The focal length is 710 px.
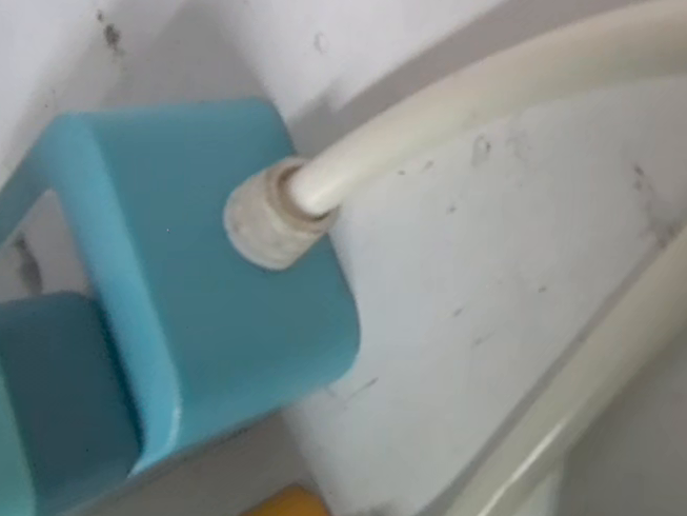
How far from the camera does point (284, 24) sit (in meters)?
0.122

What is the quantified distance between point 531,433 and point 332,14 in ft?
0.218

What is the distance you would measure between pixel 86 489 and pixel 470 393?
0.050 m

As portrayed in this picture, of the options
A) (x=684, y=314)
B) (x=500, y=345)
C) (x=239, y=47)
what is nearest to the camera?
(x=684, y=314)

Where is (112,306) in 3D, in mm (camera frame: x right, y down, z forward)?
(-29, 5, 107)

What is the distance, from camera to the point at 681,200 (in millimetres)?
77

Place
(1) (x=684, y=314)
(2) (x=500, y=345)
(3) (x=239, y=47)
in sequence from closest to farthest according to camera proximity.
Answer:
(1) (x=684, y=314) → (2) (x=500, y=345) → (3) (x=239, y=47)

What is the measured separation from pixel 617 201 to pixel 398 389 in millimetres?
50

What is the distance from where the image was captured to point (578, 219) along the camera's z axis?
88 millimetres

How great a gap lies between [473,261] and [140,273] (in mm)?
43

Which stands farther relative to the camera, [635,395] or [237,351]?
[237,351]

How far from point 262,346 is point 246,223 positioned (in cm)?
1.7

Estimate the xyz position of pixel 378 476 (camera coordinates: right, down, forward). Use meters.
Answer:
(0.007, 0.034, 0.126)

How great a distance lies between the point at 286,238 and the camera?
0.359 feet

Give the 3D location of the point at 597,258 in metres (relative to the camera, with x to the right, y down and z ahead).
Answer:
(0.032, 0.000, 0.087)

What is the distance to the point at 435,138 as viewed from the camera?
0.314ft

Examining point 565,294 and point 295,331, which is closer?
point 565,294

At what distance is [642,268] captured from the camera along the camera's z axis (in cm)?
8.3

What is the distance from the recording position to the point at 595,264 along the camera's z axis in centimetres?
8.7

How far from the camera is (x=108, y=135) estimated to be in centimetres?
10.8

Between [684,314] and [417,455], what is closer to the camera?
[684,314]

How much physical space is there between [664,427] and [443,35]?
57mm

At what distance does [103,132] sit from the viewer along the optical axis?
108mm
